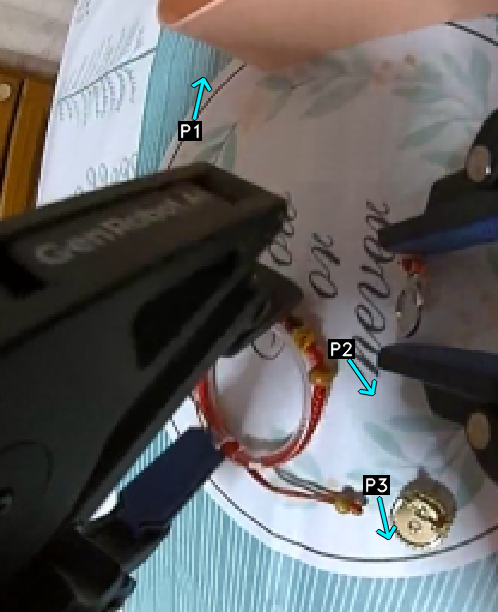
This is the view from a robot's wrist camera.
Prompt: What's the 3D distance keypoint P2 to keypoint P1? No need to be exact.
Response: That's roughly 15 centimeters.

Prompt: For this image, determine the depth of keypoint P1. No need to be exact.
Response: Roughly 19 centimeters from the viewpoint.

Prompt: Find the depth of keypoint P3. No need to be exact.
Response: About 13 centimeters from the camera.

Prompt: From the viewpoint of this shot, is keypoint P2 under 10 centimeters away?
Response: no

